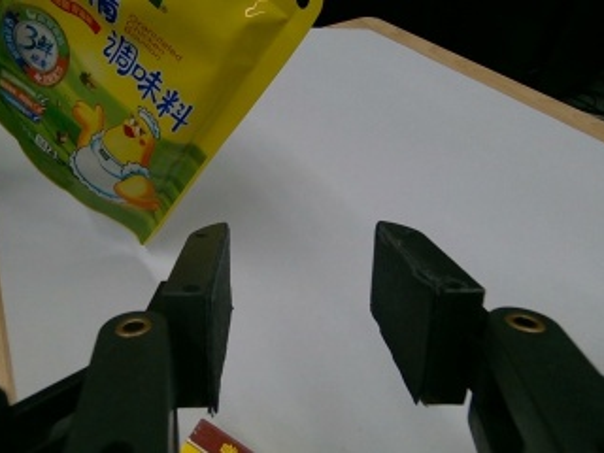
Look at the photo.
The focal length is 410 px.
<question>Guess how far the spot at pixel 208,335 is from the lens.</question>
<answer>I'd estimate 7.2cm.</answer>
<question>What depth would a depth sensor at the camera report for the spot at pixel 480,323?</question>
<answer>It's roughly 7.3cm from the lens.</answer>
<question>The spot at pixel 285,338 — depth?</question>
<answer>Its depth is about 24.6cm.</answer>
<question>what depth is the spot at pixel 282,244 at</question>
<answer>About 29.9cm from the camera.</answer>
<question>How far does the spot at pixel 282,244 sit from the spot at pixel 285,338?</question>
<answer>roughly 7.6cm</answer>
